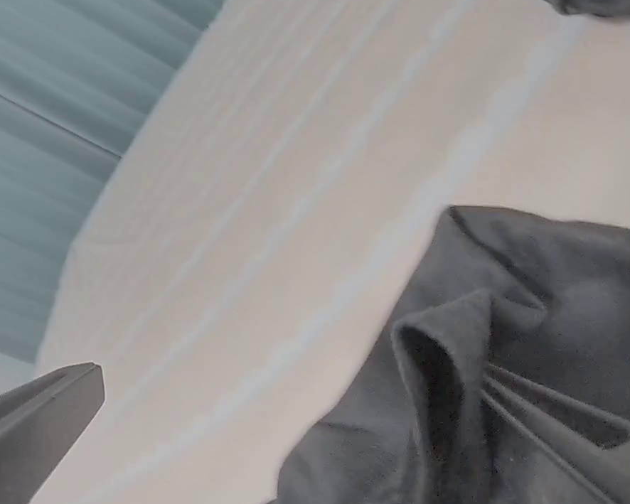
- depth check: pixel (x=536, y=2) beyond pixel (x=129, y=89)? (yes/no)
- No.
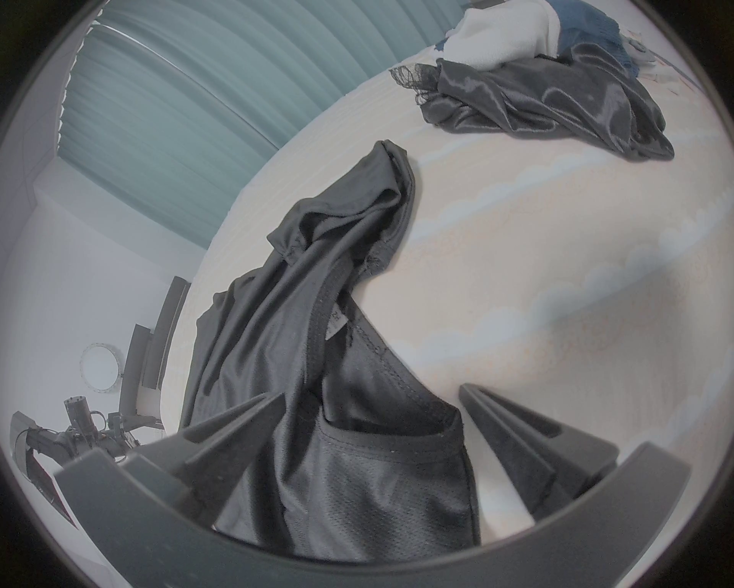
- depth check: pixel (x=504, y=391) beyond pixel (x=296, y=180)? (yes/no)
- No.
